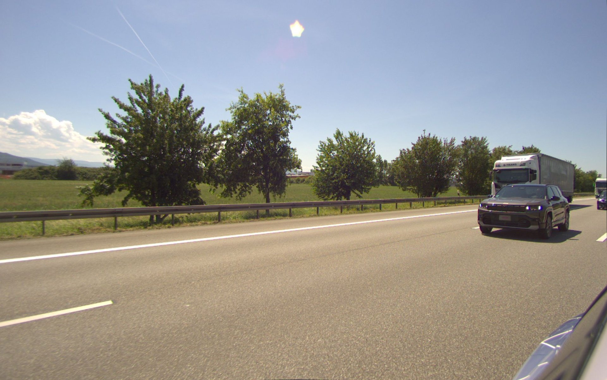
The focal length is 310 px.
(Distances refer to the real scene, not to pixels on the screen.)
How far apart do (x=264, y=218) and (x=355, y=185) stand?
1339 centimetres

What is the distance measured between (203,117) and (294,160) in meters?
6.20

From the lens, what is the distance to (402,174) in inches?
1306

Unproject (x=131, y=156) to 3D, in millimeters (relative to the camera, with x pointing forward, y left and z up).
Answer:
(14181, 7606, 1311)

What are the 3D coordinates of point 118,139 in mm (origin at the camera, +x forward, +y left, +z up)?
(15209, 8790, 2170)

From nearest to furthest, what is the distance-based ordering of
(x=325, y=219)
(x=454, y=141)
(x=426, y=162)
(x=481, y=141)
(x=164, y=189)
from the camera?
1. (x=325, y=219)
2. (x=164, y=189)
3. (x=426, y=162)
4. (x=454, y=141)
5. (x=481, y=141)

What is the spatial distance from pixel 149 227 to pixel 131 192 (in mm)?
4504

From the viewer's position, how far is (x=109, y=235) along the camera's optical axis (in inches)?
368

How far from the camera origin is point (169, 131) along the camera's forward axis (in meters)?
15.3

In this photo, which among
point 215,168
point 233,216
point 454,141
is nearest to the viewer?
point 233,216

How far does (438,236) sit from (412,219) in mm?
5071

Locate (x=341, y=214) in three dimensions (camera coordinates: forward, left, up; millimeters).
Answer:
(16532, -2223, -1449)

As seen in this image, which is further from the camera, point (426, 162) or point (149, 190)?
point (426, 162)

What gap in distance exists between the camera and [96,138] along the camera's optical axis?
46.5 ft

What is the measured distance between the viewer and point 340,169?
25.5 metres

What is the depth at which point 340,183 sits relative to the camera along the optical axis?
83.9 feet

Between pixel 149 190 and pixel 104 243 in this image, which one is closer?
pixel 104 243

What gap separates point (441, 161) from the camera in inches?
1342

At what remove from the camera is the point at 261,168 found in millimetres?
19711

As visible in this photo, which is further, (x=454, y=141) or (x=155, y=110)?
(x=454, y=141)

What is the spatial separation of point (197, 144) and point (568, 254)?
15.0m

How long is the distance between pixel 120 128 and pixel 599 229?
19476 mm

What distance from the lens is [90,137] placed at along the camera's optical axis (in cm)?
1406
